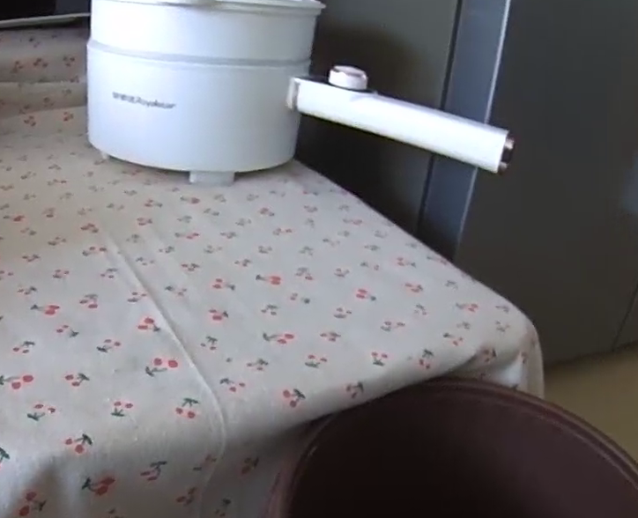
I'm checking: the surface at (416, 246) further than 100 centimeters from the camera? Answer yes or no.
no
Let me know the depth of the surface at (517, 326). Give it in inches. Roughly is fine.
18 inches
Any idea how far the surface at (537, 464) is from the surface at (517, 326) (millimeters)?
99 millimeters
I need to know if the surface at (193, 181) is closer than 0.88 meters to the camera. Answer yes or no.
yes
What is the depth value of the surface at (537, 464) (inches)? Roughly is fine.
17 inches
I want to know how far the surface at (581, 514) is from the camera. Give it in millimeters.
401 millimeters
